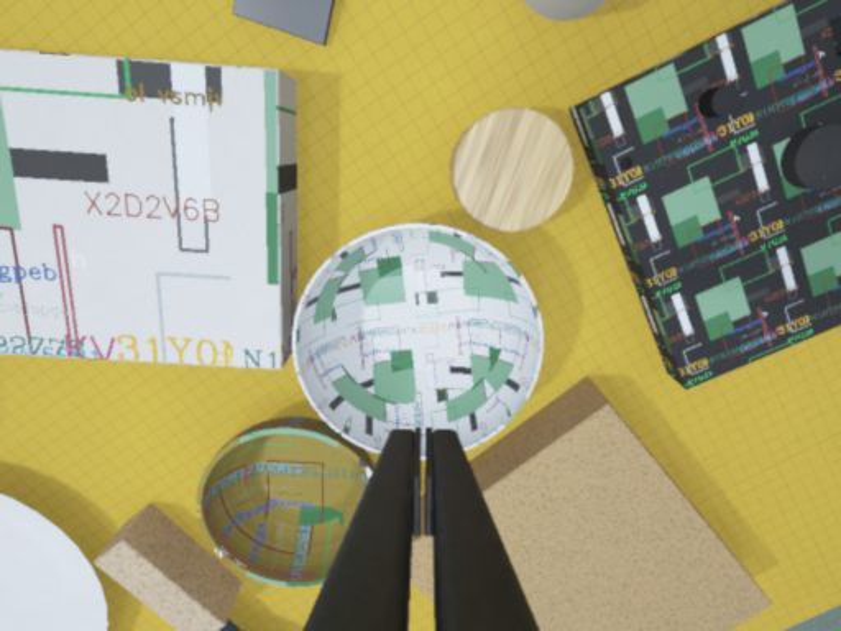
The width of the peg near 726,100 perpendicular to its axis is 1.3 centimetres.
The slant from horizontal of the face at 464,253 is 51 deg.
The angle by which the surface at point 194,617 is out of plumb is 90 deg.
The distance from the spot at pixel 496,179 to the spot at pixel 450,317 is 8.2 centimetres.
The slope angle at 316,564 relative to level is 78 deg.
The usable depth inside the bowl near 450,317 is 4.7 centimetres.
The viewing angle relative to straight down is 17 deg.
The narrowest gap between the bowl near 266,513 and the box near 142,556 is 3.9 centimetres.
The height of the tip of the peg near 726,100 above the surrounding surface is 1.2 centimetres.
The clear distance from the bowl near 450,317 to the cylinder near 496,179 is 0.8 centimetres.
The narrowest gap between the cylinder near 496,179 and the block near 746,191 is 1.3 centimetres.
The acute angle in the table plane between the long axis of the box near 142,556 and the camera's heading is 38 deg.
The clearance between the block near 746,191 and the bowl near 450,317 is 5.9 centimetres.
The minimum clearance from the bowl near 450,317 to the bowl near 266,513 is 1.0 centimetres.
